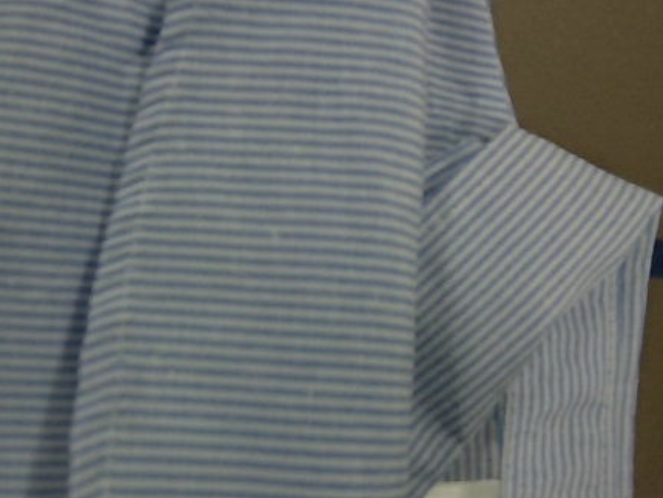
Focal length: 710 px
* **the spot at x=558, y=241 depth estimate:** 0.17 metres
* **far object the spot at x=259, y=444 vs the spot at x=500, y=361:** the spot at x=500, y=361
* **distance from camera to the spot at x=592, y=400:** 0.17 metres
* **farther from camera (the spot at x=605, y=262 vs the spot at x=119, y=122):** the spot at x=605, y=262
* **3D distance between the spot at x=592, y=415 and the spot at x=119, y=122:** 0.13 metres
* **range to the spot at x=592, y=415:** 0.17 metres
